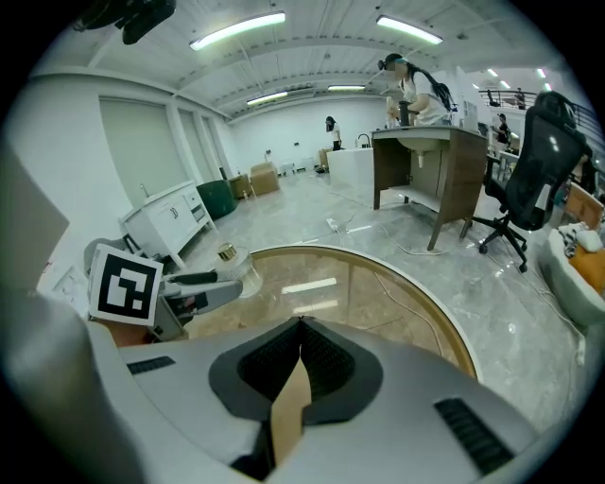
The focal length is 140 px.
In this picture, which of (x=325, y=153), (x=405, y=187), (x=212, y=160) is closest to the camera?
(x=405, y=187)

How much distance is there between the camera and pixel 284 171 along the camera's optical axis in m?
5.113

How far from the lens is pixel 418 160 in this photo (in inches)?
40.91

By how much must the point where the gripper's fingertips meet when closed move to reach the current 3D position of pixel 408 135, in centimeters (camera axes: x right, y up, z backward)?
(68.8, 75.4, -54.8)

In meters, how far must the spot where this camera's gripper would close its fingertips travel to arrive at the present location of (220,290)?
0.128

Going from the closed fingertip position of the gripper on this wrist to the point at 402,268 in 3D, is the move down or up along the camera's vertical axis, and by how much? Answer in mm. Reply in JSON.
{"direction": "down", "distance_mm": 90}

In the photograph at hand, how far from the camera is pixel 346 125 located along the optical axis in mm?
4214

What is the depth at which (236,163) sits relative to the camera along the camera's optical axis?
14.545 feet

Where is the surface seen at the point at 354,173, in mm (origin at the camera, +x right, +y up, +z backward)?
(823, 1123, -2031)

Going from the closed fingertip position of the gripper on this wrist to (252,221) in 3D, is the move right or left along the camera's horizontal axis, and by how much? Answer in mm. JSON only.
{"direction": "left", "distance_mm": 663}

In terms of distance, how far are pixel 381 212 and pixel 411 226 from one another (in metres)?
0.368

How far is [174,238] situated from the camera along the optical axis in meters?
1.264

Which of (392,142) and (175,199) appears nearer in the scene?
(392,142)

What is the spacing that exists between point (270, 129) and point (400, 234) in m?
5.607

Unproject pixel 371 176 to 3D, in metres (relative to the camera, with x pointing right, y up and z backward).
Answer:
(1.128, 1.116, -2.057)

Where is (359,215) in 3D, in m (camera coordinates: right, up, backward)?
(0.580, 0.304, -1.376)

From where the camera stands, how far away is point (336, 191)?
7.102ft

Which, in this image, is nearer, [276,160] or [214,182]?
[214,182]

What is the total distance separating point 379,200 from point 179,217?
2.260m

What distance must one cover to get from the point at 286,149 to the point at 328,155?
265.8 centimetres

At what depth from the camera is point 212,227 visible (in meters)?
2.064

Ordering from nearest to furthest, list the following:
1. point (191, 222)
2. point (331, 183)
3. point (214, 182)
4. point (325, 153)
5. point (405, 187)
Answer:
point (405, 187) < point (191, 222) < point (214, 182) < point (331, 183) < point (325, 153)

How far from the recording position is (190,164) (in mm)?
2188

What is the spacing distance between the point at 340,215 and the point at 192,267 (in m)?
1.663

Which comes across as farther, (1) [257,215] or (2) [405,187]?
(1) [257,215]

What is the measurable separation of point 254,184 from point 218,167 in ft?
4.371

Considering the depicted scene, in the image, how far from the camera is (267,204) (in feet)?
7.713
